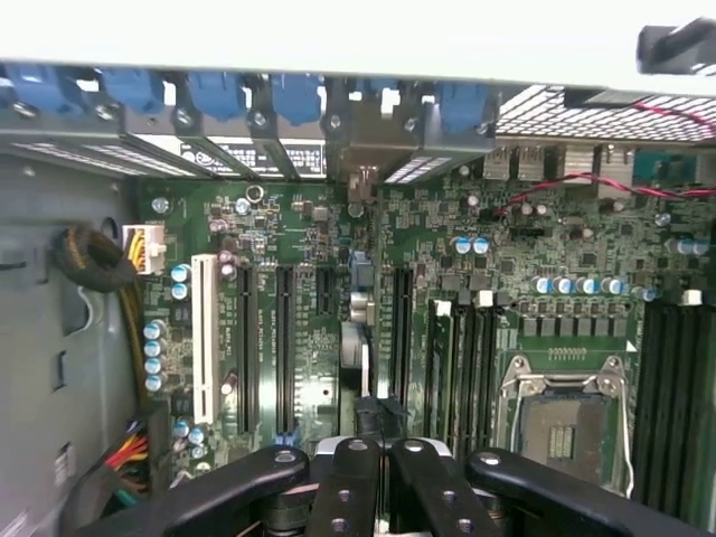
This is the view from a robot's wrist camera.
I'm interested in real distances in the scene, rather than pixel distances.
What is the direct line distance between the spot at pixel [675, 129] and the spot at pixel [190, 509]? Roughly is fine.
21 cm.
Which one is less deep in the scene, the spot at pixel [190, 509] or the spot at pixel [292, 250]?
The spot at pixel [190, 509].
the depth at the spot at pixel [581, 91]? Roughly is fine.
10 cm.
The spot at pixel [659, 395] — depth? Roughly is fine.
25 cm.
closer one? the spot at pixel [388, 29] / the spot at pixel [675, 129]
The spot at pixel [388, 29].
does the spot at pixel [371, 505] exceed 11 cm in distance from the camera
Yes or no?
No.
